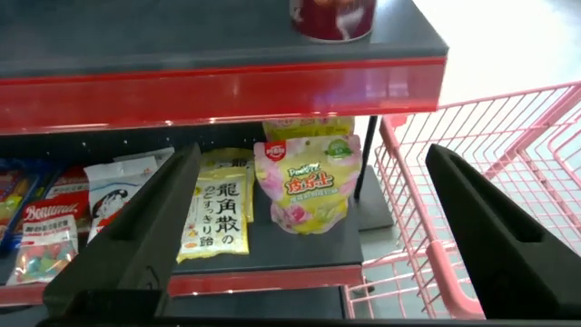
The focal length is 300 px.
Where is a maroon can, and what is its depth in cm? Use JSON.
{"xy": [331, 18], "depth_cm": 20.5}
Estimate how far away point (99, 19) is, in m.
0.26
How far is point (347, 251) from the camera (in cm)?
54.5
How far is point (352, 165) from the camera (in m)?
0.47
